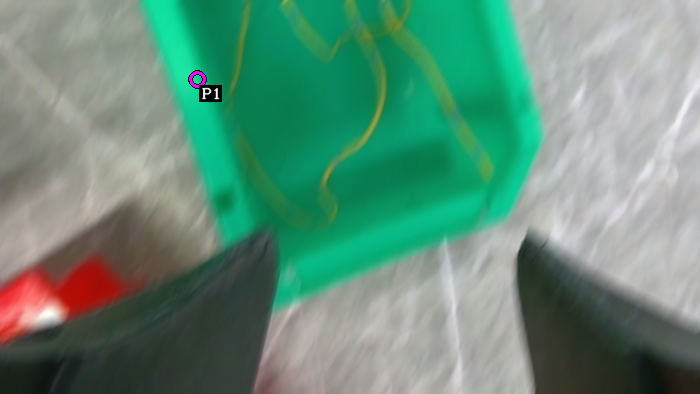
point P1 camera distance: 7in
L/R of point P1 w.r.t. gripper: left
